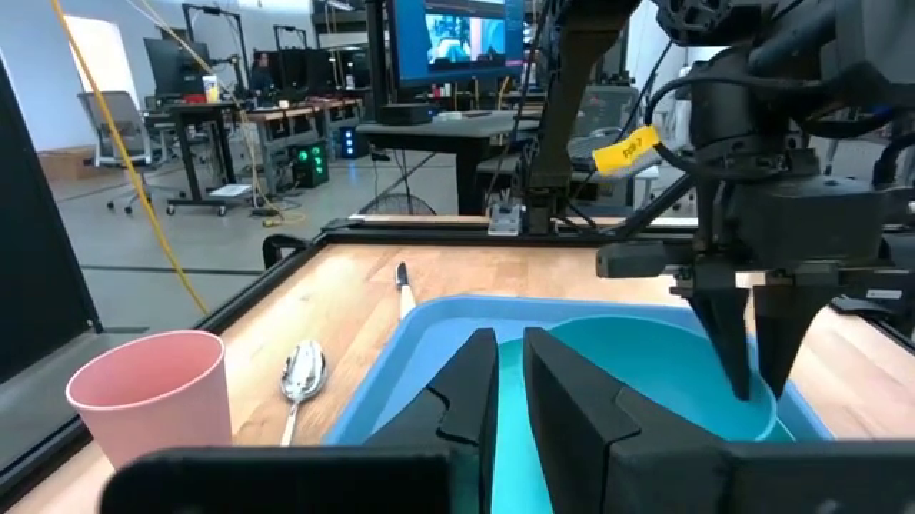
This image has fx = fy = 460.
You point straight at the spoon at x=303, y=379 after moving 15 centimetres to the left and 19 centimetres down.
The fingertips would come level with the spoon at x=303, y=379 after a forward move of 26 centimetres.
